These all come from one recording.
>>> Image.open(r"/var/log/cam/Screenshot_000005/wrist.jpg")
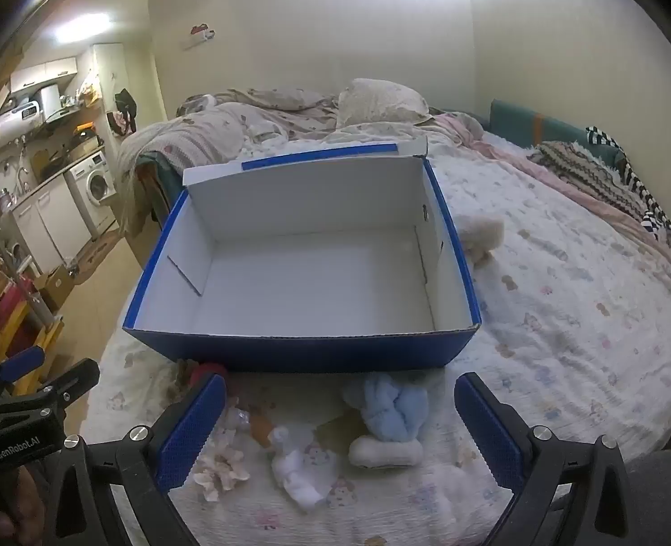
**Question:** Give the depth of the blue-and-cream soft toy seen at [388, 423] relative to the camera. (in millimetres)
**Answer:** 198

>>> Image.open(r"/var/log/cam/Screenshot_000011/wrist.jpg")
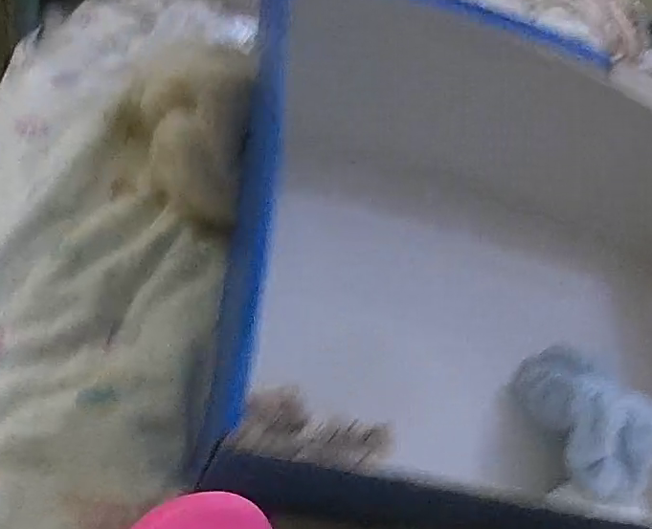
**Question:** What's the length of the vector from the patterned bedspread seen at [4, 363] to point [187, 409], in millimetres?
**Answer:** 95

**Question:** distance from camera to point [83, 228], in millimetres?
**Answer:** 327

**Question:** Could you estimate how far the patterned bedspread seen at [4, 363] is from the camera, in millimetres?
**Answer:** 255

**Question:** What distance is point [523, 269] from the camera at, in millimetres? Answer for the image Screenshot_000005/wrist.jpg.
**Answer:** 375

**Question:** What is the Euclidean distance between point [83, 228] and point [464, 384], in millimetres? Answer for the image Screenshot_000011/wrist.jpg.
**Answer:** 234

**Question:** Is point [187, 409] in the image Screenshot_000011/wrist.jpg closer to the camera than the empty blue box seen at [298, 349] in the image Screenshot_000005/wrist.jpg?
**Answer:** Nope.

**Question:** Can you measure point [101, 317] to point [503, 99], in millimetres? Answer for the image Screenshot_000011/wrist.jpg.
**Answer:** 254

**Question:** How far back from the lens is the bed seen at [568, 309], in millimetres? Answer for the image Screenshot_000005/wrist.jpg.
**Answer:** 296

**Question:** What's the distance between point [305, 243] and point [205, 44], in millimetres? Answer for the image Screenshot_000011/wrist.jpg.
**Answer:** 167

